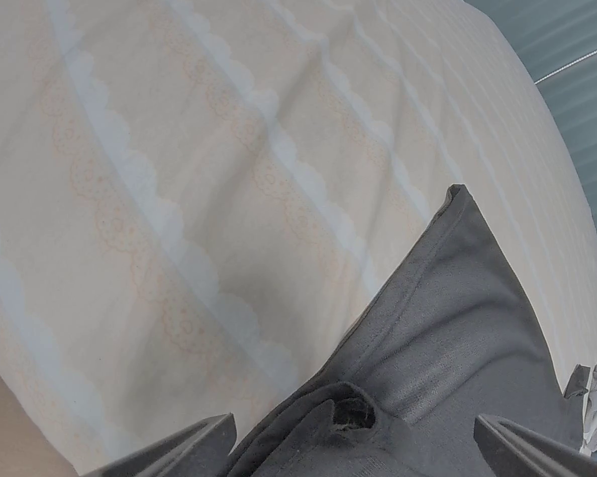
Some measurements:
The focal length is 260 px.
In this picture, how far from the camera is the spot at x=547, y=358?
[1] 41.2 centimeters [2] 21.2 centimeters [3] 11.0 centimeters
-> 2
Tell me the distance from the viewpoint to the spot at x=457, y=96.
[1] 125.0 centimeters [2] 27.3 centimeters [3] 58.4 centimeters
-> 2
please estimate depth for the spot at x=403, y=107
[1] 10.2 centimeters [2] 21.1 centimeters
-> 2
